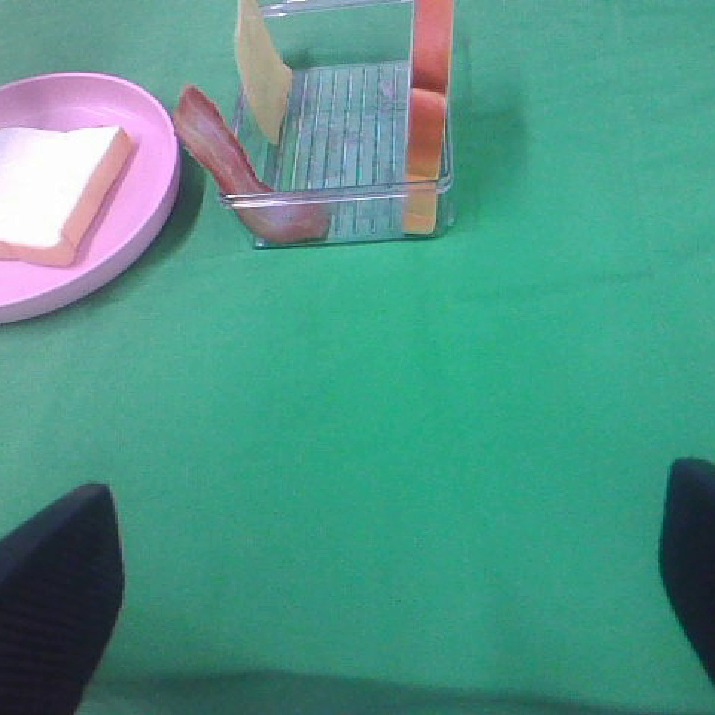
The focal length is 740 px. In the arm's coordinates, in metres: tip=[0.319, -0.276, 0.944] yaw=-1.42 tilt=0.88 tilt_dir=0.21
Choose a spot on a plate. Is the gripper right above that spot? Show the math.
Plate: at (139, 207)
Spot straight below the gripper: (399, 663)
Gap right in the picture ≈ -0.156 m
Gap up in the picture ≈ 0.264 m
Picture right, in the arm's axes = (cos(yaw), sin(yaw)) = (cos(-1.42), sin(-1.42)) = (0.150, -0.989)
Picture up, in the arm's axes = (-sin(yaw), cos(yaw)) = (0.989, 0.150)
Move = gap right × picture right + gap up × picture up = -0.156 × (0.150, -0.989) + 0.264 × (0.989, 0.150) = (0.238, 0.194) m
New position = tip + move = (0.319, -0.276) + (0.238, 0.194) = (0.557, -0.082) m
Length of the move = √(0.238² + 0.194²) = 0.307 m
Lined up (within 0.02 m)? 0.307 ≥ 0.02, so no
